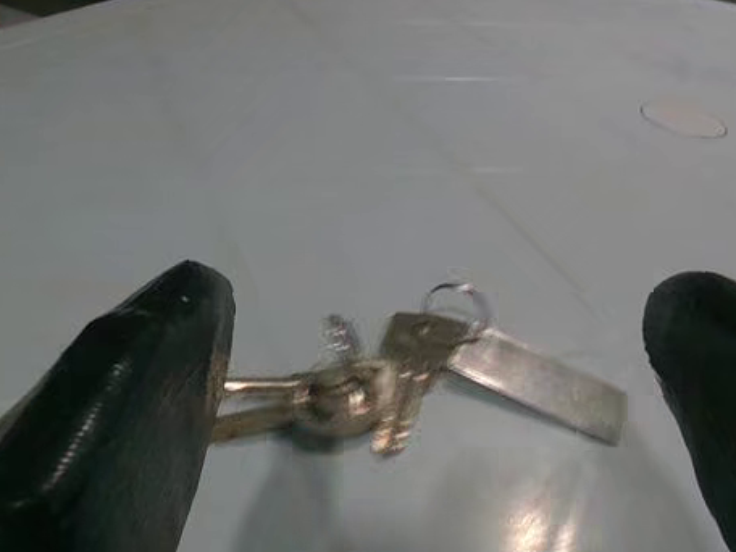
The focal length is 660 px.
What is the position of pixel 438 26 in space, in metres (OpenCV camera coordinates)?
(0.053, -0.190, 0.489)

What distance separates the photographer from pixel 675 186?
30.6 centimetres

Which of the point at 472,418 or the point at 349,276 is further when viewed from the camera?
the point at 349,276

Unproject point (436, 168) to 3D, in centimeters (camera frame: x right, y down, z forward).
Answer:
(3.2, -5.0, 30.4)

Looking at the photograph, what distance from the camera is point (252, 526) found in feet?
0.51

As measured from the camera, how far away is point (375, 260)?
24.1cm

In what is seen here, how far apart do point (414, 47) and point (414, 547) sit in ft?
1.21

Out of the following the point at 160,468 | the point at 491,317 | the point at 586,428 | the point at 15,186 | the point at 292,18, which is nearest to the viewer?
the point at 160,468

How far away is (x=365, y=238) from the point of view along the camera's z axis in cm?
25.3

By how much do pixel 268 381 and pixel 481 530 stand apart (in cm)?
7.1

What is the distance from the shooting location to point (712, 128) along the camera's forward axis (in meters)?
0.37

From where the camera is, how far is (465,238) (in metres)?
0.26

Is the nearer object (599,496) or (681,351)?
(681,351)

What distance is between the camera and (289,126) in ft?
1.08

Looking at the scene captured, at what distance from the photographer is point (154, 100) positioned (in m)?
0.34

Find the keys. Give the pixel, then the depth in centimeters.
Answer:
(404,372), 19.5 centimeters

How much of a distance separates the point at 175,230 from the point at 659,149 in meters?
0.25

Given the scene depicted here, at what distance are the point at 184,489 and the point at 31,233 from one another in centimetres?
19.1
